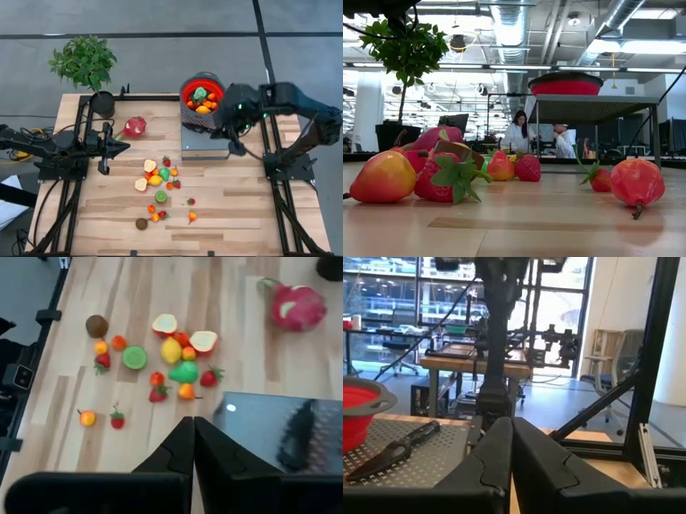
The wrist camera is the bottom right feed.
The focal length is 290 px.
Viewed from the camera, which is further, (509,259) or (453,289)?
(453,289)

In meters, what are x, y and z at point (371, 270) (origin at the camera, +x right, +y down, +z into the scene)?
(-1.906, -1.528, 3.628)

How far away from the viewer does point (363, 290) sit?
367.1cm

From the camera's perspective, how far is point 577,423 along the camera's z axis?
0.738m

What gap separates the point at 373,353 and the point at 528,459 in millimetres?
3963

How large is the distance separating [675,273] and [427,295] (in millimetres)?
3516

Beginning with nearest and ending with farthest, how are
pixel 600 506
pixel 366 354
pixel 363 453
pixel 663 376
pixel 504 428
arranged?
pixel 600 506 → pixel 504 428 → pixel 363 453 → pixel 366 354 → pixel 663 376

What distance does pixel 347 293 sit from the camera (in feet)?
12.058

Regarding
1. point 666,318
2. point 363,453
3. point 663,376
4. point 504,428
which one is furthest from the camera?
point 663,376

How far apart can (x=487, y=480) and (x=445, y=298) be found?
3.920 metres

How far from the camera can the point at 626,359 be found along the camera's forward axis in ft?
10.593

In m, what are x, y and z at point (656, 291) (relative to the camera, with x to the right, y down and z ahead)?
(0.316, -0.213, 0.671)

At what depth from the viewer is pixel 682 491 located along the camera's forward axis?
0.037 meters

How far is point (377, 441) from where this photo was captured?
1.377 feet

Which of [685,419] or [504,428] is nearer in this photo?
[504,428]

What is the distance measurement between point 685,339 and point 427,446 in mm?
4126

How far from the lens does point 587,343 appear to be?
3919 millimetres

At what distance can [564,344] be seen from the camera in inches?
86.19

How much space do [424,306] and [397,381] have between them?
1052 millimetres

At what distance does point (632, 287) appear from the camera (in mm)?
3793

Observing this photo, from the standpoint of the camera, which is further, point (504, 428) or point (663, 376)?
point (663, 376)

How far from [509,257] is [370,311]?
155.63 inches

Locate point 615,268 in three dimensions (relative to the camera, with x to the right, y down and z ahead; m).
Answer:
(1.276, -1.502, 3.762)
